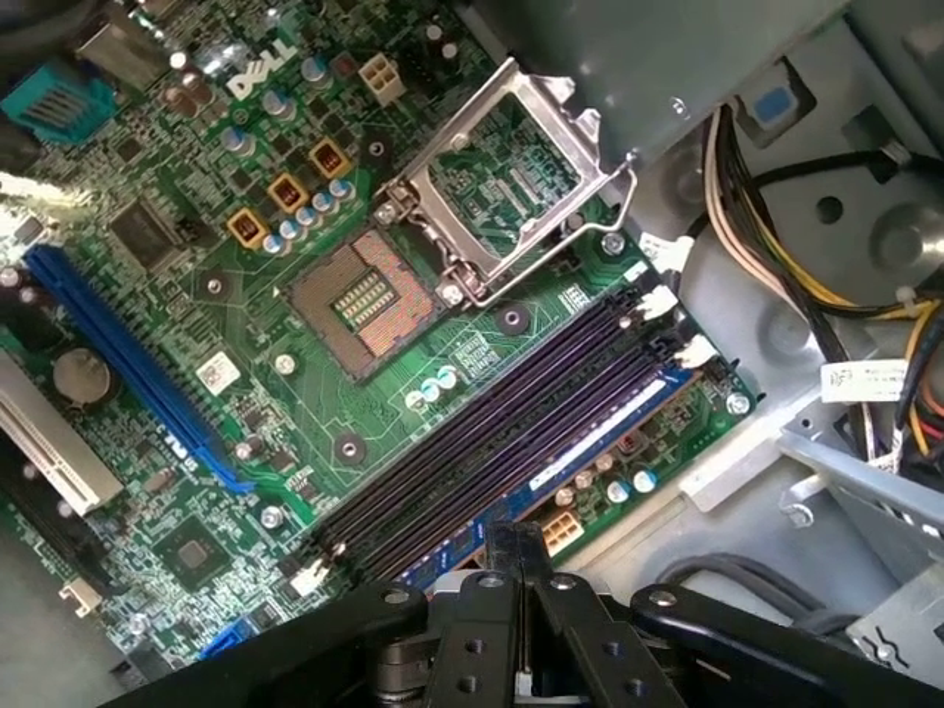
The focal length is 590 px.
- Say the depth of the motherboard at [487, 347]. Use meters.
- 0.207 m
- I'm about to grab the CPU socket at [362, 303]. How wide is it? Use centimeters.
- 4.0 cm
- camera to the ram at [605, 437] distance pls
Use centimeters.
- 18.1 cm
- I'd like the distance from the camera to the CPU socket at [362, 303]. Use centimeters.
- 20.6 cm
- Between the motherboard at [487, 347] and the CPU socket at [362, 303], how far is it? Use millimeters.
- 47 mm
